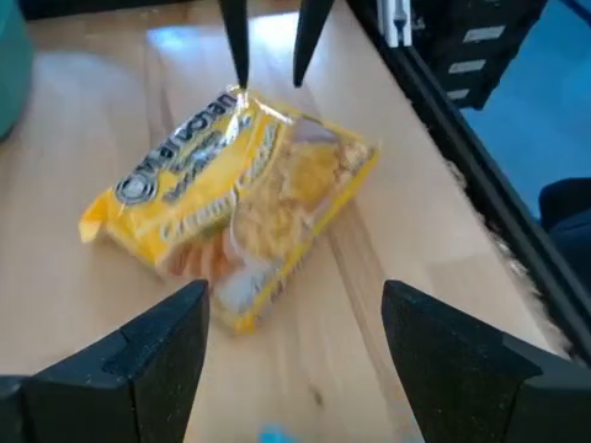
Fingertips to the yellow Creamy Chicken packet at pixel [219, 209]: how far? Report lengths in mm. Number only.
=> 103
